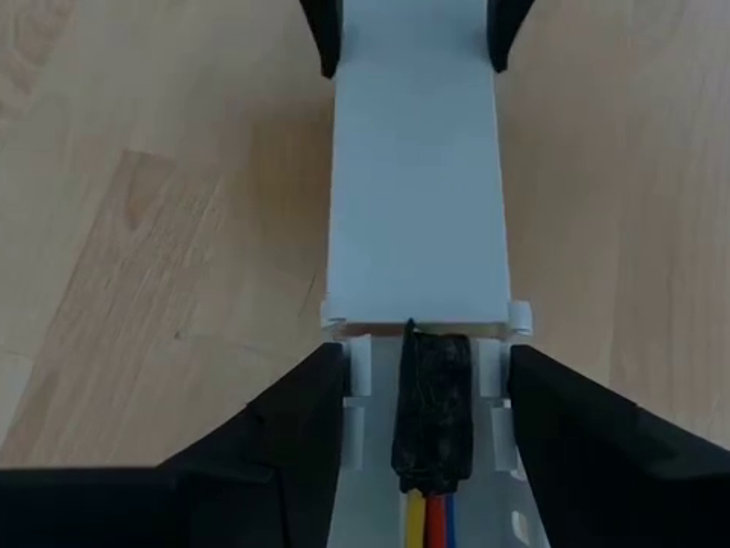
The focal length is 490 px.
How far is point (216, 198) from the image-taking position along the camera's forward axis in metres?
0.168

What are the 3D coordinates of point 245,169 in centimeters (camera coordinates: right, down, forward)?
(-4.1, -3.6, 17.1)

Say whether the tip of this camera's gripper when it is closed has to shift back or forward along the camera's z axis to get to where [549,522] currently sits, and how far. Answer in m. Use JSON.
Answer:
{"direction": "back", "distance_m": 0.028}

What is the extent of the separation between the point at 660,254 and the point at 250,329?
0.133 m

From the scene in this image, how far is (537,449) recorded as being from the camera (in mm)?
85

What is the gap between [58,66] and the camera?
0.610 feet

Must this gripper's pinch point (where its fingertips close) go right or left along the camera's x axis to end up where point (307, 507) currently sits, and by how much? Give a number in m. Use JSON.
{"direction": "left", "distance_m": 0.021}

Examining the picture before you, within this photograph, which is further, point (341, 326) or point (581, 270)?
point (581, 270)

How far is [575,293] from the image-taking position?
154mm

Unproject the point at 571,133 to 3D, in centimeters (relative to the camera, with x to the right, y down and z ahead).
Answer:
(7.2, -4.9, 17.2)

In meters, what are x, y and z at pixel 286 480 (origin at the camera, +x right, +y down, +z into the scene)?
(-0.009, 0.025, 0.060)

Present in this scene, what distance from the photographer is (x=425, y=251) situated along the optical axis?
108mm

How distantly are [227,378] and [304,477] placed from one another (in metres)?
0.088

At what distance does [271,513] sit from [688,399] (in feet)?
0.456

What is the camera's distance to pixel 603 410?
0.232ft

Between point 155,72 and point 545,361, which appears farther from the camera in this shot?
point 155,72

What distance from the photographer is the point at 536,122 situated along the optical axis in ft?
0.569

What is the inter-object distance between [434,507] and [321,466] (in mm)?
30

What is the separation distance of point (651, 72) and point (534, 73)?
0.142 feet

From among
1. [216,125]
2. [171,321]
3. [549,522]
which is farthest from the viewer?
[216,125]

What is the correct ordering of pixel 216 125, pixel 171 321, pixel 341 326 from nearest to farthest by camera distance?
pixel 341 326 → pixel 171 321 → pixel 216 125

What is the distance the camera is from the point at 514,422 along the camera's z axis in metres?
0.096

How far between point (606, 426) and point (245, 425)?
49mm

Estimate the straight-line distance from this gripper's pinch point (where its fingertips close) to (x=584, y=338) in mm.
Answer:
68

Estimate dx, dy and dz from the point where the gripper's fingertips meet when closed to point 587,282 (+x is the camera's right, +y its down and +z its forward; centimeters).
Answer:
(5.8, -1.6, 4.6)

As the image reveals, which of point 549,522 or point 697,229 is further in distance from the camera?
point 697,229

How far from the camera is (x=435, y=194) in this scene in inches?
4.46
